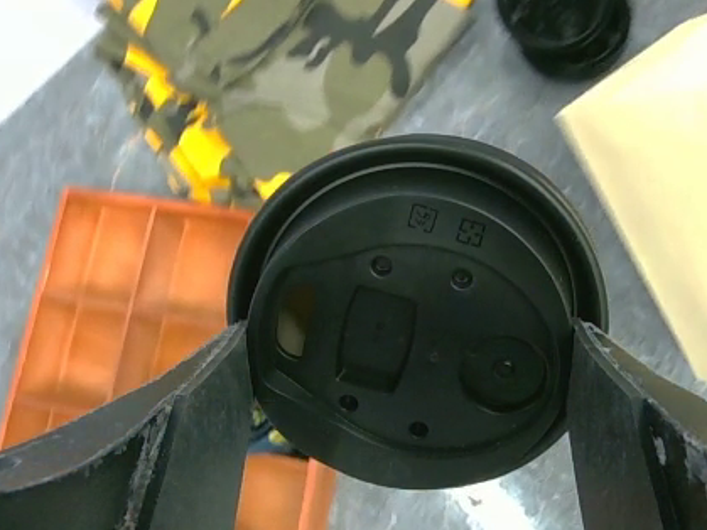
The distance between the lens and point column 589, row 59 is 0.481 m.
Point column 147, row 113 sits 0.605 m from the camera.
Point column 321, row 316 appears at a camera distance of 0.147 m.
